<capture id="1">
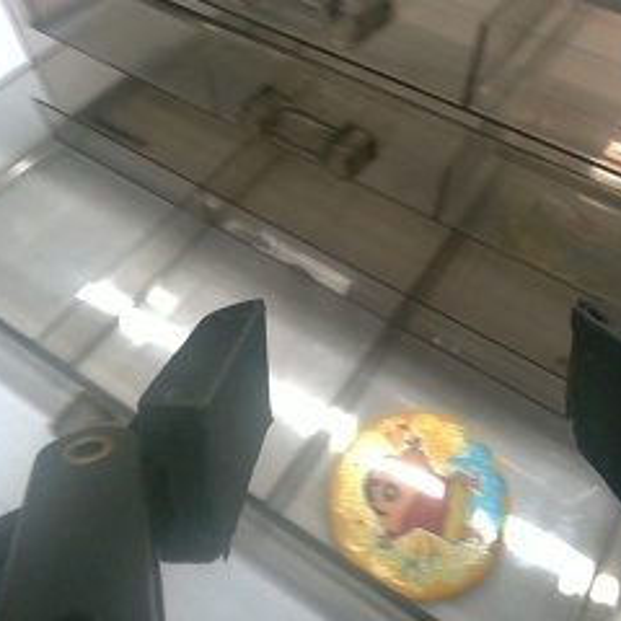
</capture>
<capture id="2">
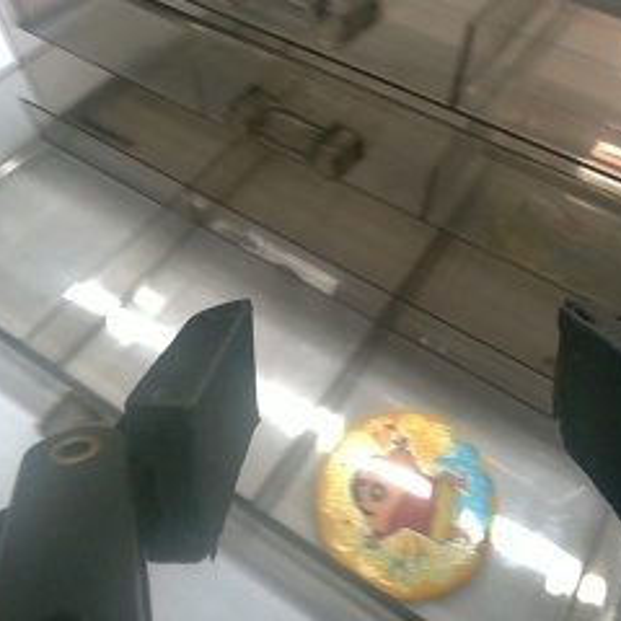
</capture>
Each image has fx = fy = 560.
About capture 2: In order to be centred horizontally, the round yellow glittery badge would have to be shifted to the left.
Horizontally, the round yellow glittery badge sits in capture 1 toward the right.
